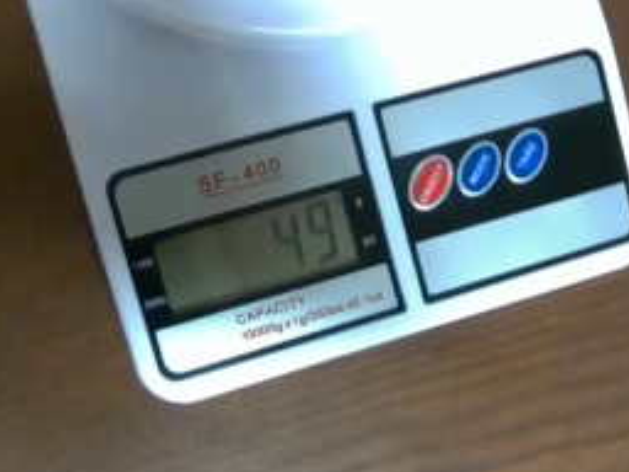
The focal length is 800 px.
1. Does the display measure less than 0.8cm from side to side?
No
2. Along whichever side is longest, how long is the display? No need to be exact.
5cm
